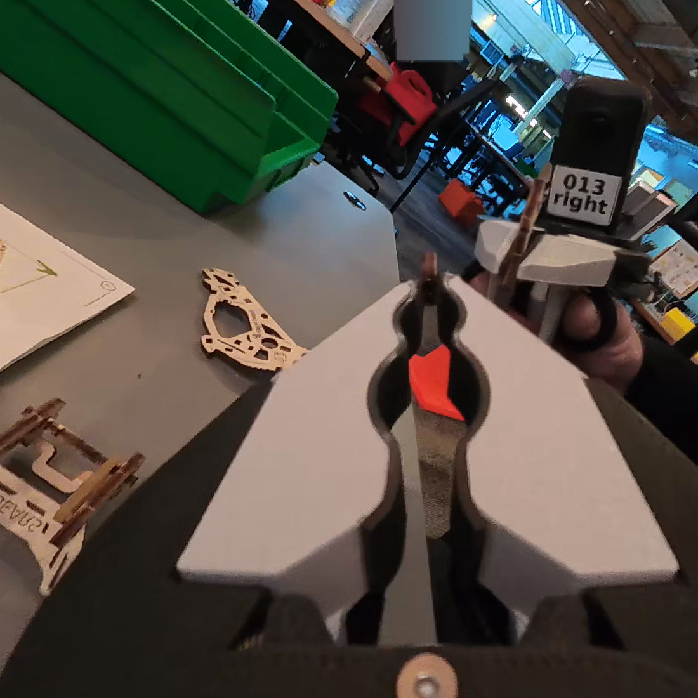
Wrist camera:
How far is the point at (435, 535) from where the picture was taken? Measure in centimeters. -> roughly 134.3 centimeters
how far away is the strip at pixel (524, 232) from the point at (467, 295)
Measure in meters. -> roughly 0.069 meters
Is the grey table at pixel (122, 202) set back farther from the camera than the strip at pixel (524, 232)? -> yes
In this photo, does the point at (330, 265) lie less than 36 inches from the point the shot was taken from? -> yes
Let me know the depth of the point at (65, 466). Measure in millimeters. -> roughly 201 millimeters
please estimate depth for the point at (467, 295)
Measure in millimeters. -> roughly 116 millimeters
